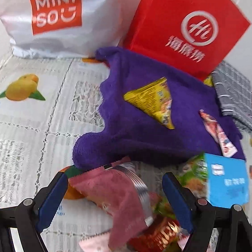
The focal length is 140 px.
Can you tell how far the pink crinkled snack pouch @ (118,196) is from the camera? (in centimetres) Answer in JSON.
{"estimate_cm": 10.9}
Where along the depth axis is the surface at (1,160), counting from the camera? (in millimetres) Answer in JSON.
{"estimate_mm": 113}
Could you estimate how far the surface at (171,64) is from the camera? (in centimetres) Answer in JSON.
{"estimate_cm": 29.1}
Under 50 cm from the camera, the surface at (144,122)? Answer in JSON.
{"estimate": true}
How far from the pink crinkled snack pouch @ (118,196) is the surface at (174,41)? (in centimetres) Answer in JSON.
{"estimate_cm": 29.4}
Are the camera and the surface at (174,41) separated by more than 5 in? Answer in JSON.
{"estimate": true}
